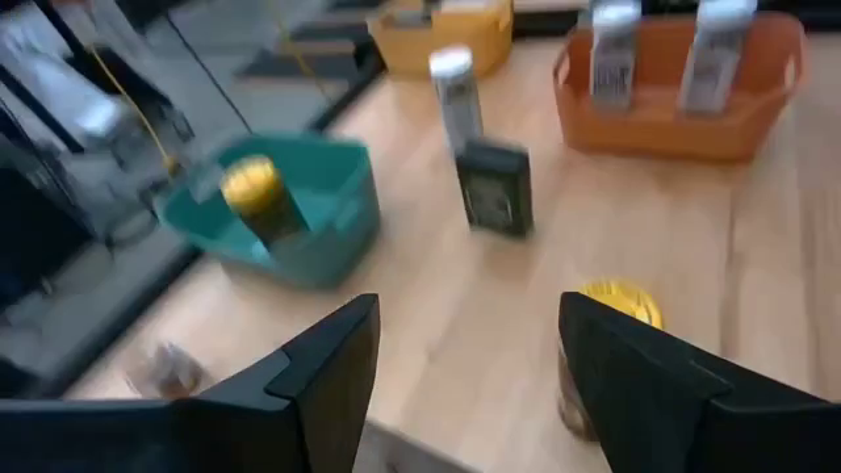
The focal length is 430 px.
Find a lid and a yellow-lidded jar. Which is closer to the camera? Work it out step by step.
Lid: at (618, 294), depth ≈ 21.4 cm
Yellow-lidded jar: at (255, 195), depth ≈ 35.0 cm
Comparison: 21.4 < 35.0
Closer to the camera: lid
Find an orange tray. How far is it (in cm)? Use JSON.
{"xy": [655, 130], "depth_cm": 40.0}
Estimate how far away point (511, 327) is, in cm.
33.5
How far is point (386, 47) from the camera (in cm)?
63.8
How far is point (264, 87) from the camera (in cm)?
296.1
